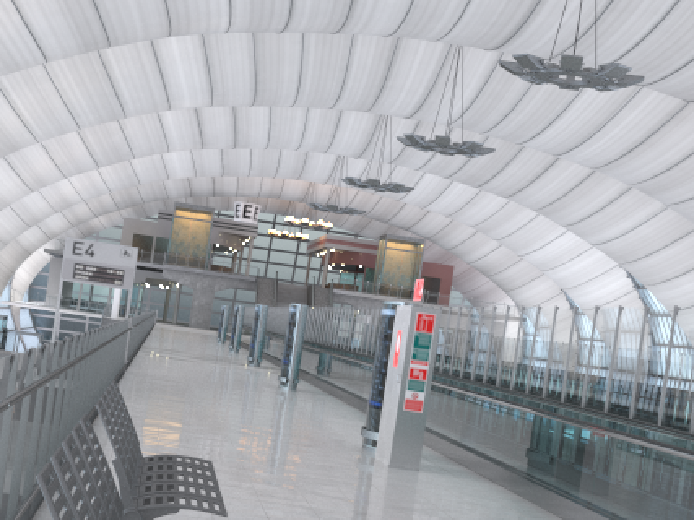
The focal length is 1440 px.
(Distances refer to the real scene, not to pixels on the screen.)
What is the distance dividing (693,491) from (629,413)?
6229 mm

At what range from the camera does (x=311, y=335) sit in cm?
5385

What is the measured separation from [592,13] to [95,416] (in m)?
32.3

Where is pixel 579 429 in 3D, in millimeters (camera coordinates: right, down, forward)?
(2170, 1590, 13453)

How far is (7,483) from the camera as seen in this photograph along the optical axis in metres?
8.14

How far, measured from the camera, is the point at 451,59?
202ft

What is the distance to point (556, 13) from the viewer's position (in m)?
46.1

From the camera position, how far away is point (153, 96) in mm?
64088

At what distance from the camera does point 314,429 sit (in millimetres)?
20151

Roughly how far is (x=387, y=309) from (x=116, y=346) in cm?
734

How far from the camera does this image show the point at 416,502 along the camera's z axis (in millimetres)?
12794

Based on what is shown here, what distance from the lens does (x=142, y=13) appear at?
45650mm

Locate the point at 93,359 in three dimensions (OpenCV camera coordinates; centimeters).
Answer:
(-284, 112, 1607)

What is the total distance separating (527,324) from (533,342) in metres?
0.66

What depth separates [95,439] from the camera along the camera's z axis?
20.4 ft

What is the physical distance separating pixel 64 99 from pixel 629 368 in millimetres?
48396

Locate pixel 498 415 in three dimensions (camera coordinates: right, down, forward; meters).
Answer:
(1.75, 1.80, 16.67)

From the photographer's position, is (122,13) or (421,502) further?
(122,13)

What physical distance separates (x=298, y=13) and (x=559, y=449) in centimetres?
3478
